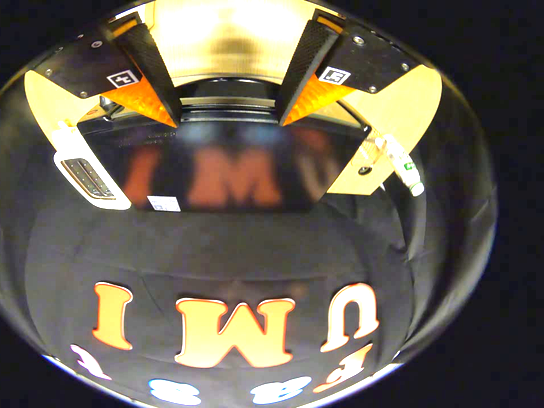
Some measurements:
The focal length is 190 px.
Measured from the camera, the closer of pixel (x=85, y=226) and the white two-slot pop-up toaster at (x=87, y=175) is the white two-slot pop-up toaster at (x=87, y=175).
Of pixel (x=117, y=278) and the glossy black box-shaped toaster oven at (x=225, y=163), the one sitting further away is pixel (x=117, y=278).
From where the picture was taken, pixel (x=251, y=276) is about 20.2 in away.
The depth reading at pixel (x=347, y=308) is 20.9 in.
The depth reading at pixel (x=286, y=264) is 22.3 in.
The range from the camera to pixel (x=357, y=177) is 20.8 in.
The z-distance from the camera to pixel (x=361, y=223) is 29.3 in.
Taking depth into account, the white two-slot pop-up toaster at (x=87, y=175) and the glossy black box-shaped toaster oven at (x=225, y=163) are 10.5 in apart.
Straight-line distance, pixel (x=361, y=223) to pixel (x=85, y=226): 43.6 in.
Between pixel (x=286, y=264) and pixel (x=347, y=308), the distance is 13.0 in.
